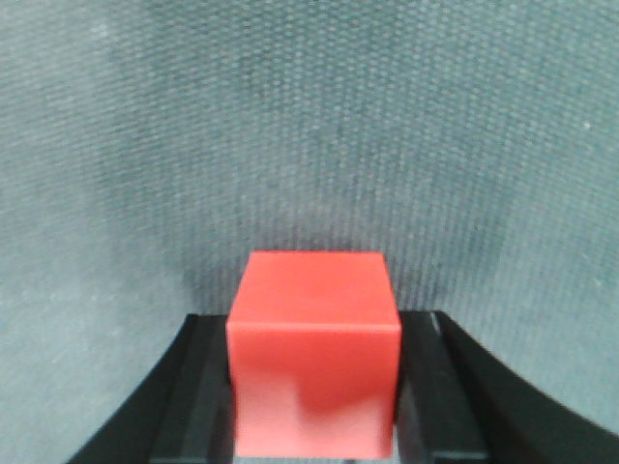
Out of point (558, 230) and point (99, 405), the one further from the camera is point (99, 405).
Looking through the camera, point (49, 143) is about 11.6cm away.
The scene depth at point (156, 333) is 13.6cm.
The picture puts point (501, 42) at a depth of 10.4cm.
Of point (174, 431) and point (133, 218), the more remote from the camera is point (133, 218).
